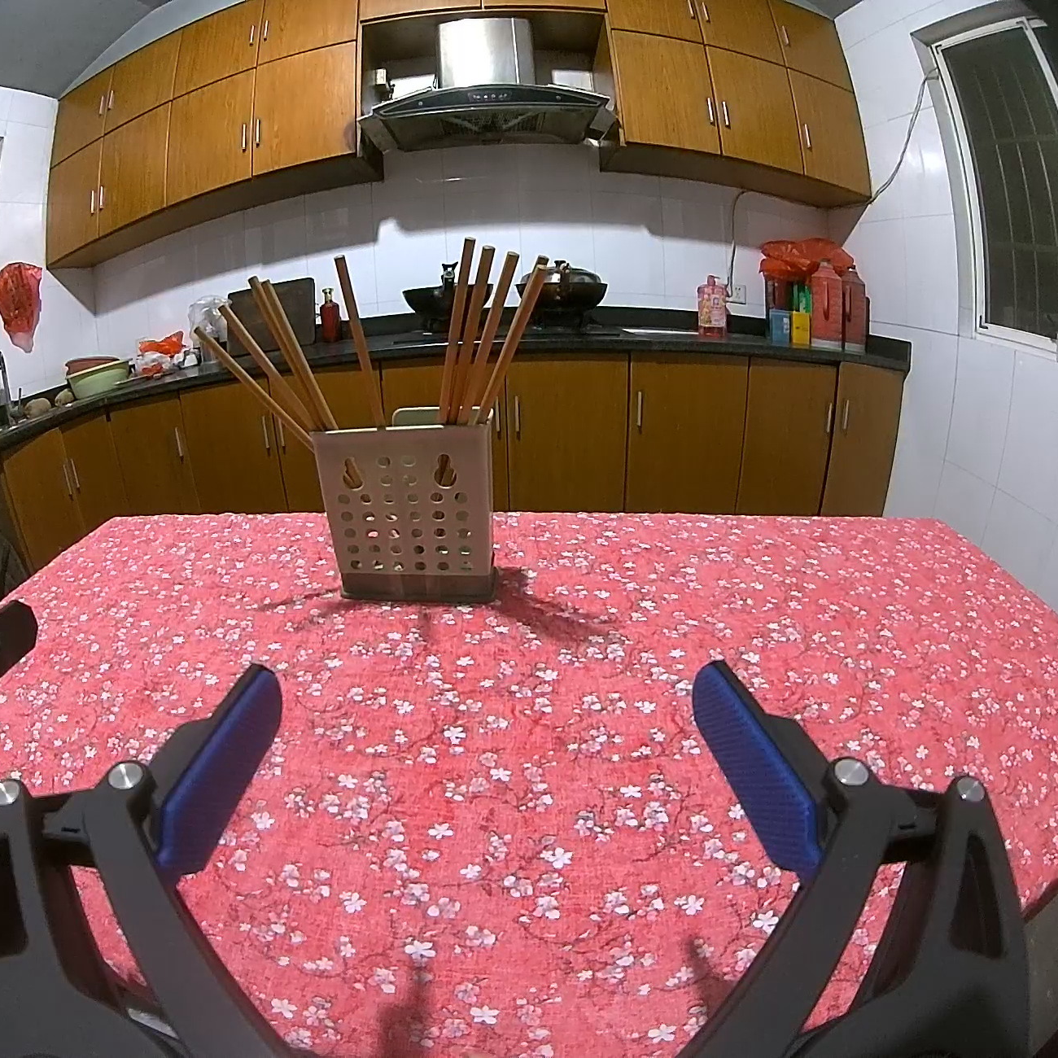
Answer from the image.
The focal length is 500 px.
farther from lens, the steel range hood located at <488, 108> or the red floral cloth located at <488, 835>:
the steel range hood
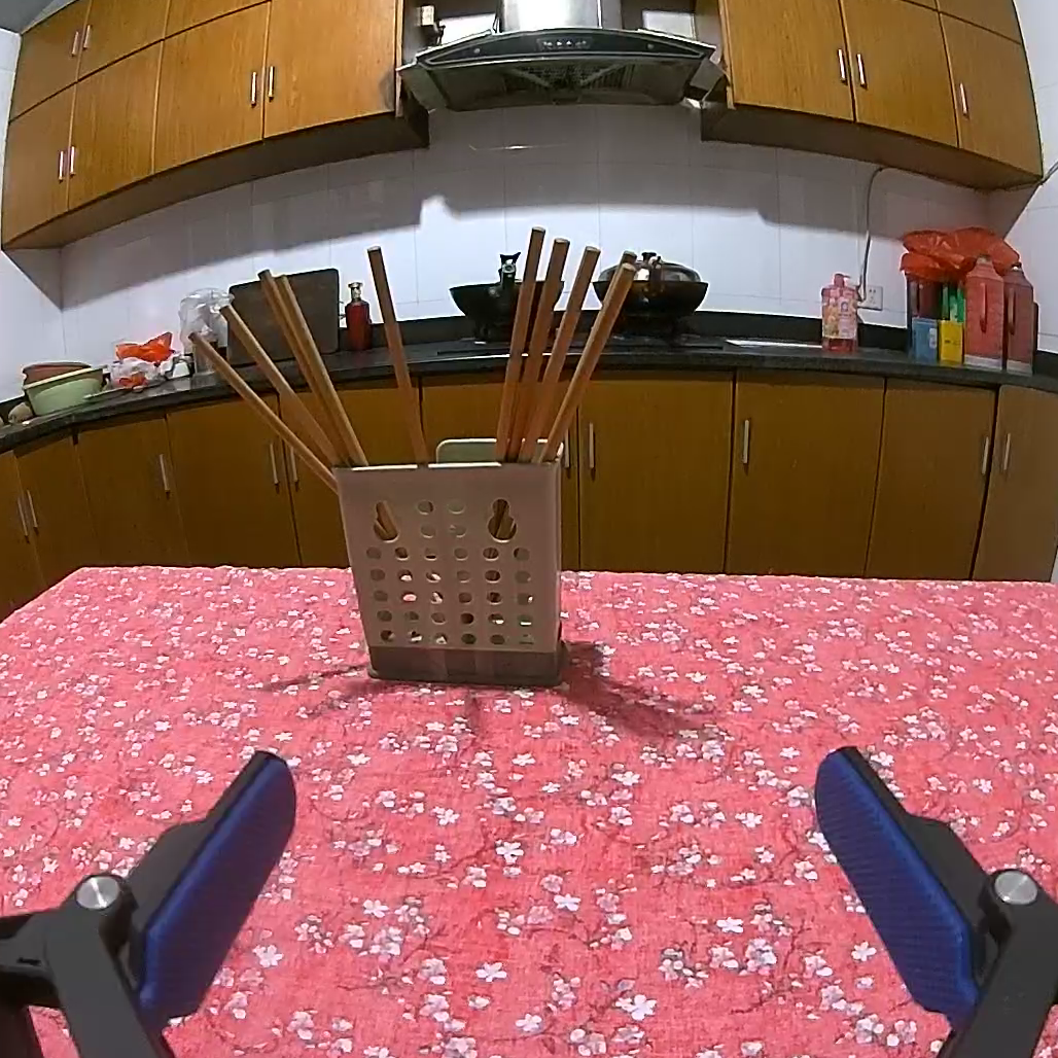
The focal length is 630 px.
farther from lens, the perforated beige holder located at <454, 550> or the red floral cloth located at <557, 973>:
the perforated beige holder
